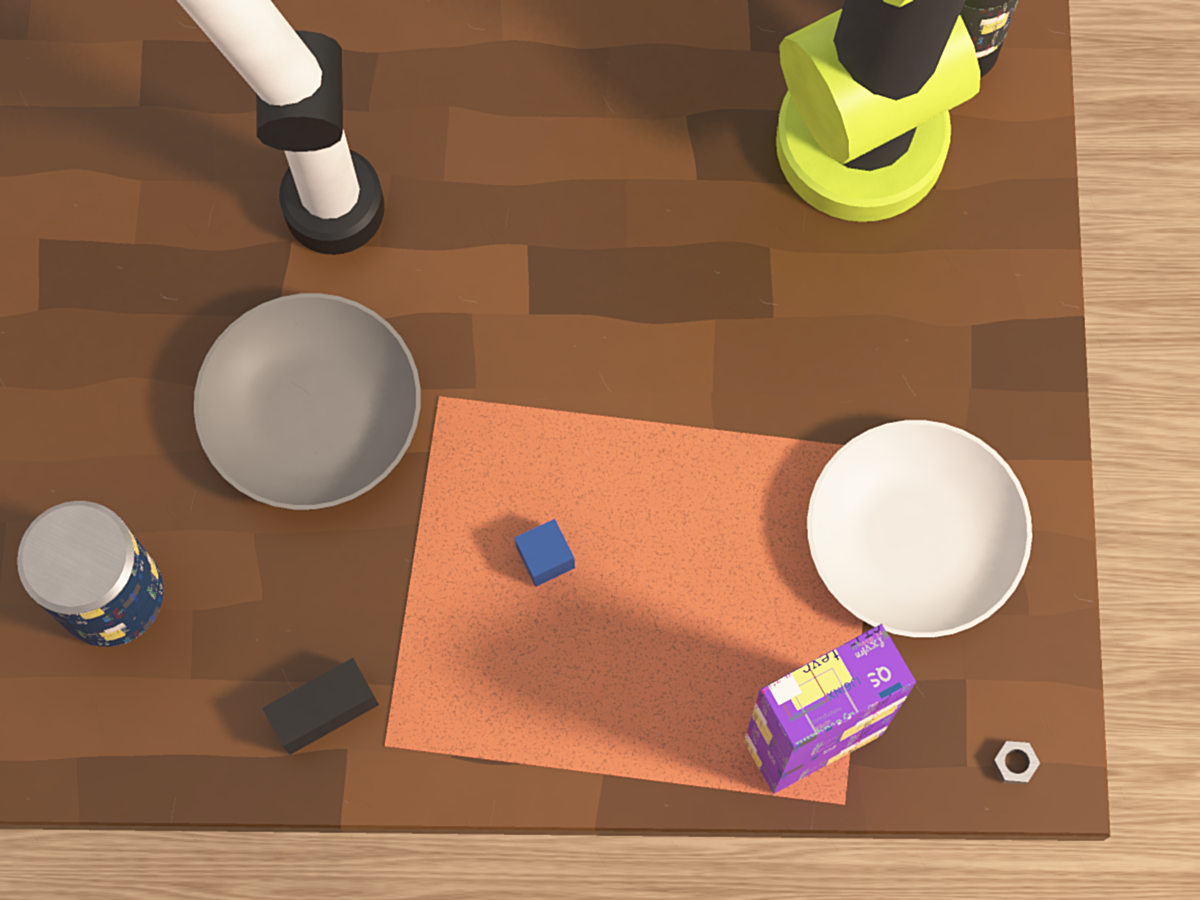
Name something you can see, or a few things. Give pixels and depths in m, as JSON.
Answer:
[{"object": "block", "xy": [320, 706], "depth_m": 1.533}, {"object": "can", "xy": [90, 573], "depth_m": 1.482}]

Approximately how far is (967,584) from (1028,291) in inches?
8.65

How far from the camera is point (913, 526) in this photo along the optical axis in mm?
1594

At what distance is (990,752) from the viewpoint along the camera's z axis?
1556 mm

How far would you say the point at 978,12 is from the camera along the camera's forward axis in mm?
1588

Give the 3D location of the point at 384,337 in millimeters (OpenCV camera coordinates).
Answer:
(-148, -77, 1616)

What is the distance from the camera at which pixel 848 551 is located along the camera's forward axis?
1587 mm

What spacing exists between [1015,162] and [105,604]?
0.707 m

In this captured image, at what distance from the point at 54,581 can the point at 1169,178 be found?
1.524 meters

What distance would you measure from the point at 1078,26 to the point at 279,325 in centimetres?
132.9

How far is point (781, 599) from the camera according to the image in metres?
1.585

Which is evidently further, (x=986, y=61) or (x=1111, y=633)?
(x=1111, y=633)

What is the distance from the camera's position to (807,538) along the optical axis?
5.239 ft

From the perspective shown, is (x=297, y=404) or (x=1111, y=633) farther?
(x=1111, y=633)

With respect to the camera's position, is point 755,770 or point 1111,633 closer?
point 755,770

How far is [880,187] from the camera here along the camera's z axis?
5.358ft

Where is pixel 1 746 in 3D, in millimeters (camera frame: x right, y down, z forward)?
(-398, 197, 1562)

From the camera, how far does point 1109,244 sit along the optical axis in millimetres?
2569
